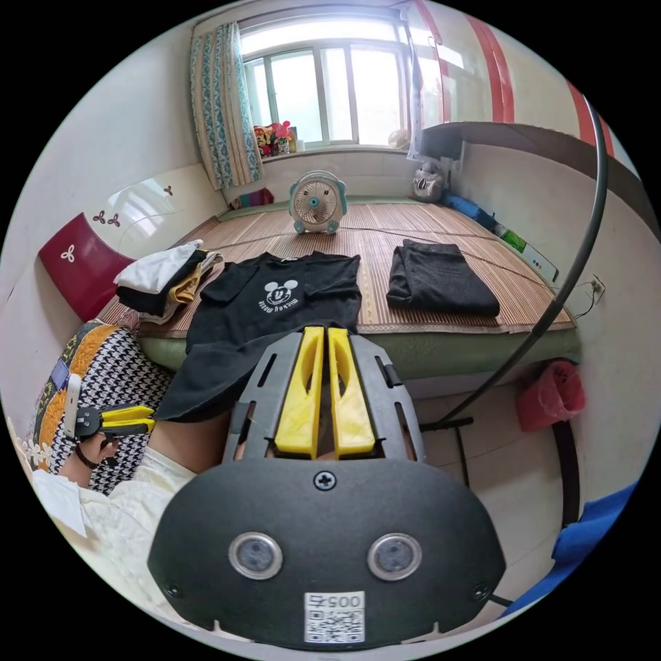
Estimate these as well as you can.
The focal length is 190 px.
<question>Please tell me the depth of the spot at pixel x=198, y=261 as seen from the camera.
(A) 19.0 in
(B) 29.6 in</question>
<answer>(B) 29.6 in</answer>
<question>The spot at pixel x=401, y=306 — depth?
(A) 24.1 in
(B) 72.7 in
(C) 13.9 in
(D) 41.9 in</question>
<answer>(A) 24.1 in</answer>
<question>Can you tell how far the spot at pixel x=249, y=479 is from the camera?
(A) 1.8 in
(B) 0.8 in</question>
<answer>(A) 1.8 in</answer>
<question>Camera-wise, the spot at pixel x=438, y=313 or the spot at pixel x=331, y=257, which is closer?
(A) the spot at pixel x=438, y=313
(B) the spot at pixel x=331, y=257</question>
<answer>(A) the spot at pixel x=438, y=313</answer>
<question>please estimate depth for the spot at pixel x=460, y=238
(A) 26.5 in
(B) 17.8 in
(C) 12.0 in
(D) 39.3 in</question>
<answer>(D) 39.3 in</answer>
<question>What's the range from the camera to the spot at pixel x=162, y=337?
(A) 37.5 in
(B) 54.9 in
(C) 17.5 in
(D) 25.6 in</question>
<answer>(D) 25.6 in</answer>
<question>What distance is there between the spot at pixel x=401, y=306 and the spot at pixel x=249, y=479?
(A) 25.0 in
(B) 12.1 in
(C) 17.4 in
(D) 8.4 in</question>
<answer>(A) 25.0 in</answer>
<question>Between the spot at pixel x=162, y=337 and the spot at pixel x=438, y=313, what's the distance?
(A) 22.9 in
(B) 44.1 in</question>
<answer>(B) 44.1 in</answer>
